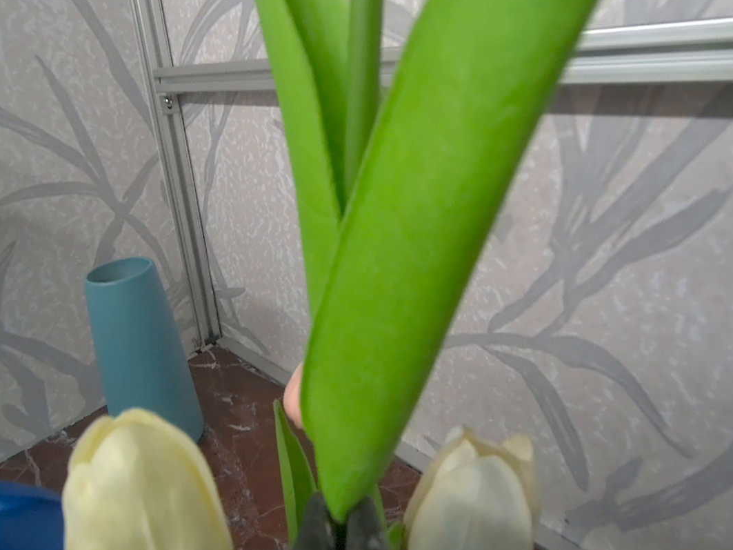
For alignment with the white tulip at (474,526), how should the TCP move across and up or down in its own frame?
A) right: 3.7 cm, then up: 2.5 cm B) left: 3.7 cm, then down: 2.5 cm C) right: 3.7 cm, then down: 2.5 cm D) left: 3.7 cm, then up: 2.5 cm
C
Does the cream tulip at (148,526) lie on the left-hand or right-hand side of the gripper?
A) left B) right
A
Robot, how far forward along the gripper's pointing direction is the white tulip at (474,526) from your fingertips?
1.4 cm
